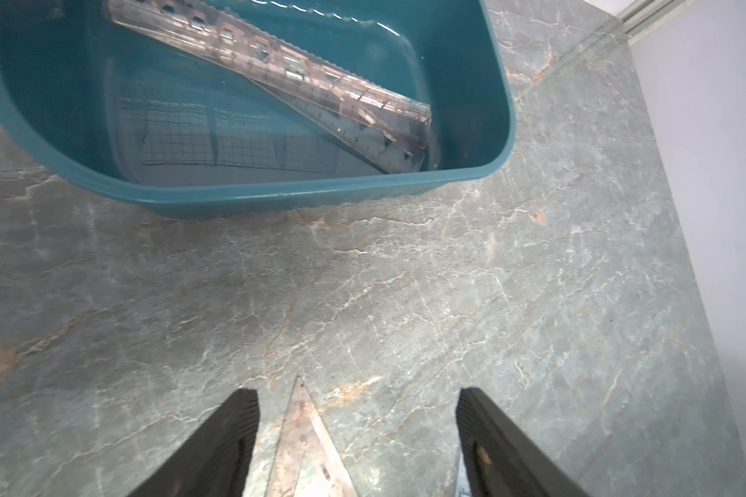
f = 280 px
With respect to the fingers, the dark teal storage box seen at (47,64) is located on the left.
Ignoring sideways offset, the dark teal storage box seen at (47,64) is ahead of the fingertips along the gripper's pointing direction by 8 cm.
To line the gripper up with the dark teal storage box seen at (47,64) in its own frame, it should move 13 cm to the left and 10 cm up.
